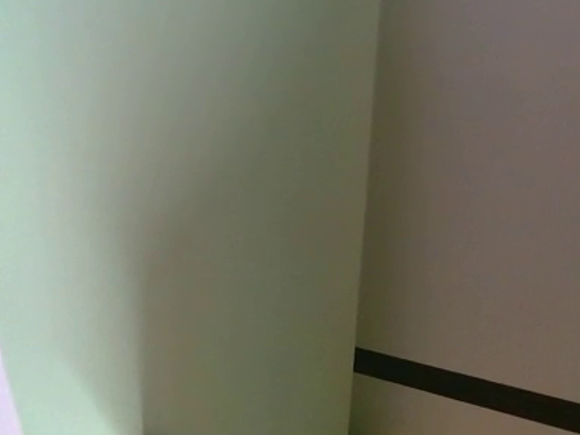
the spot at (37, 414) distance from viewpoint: 0.12 m
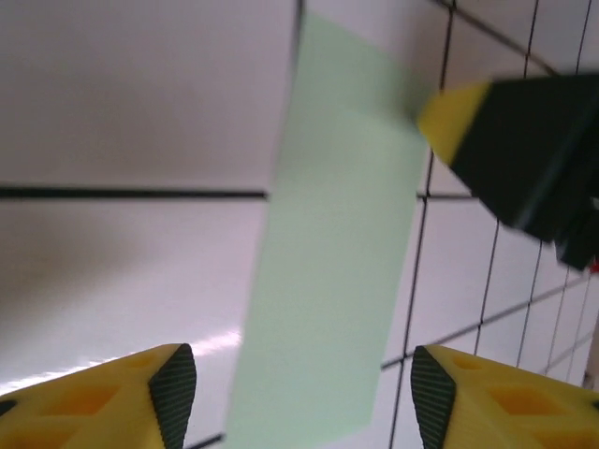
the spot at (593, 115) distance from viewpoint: 0.12 m
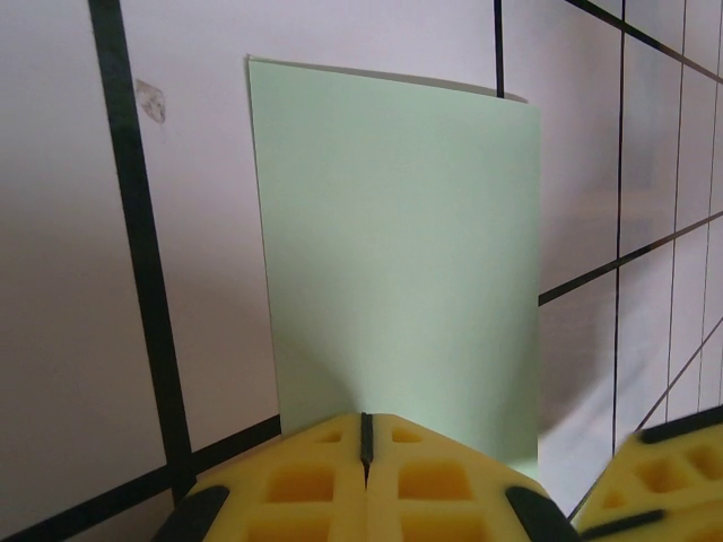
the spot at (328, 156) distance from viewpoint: 0.08 m
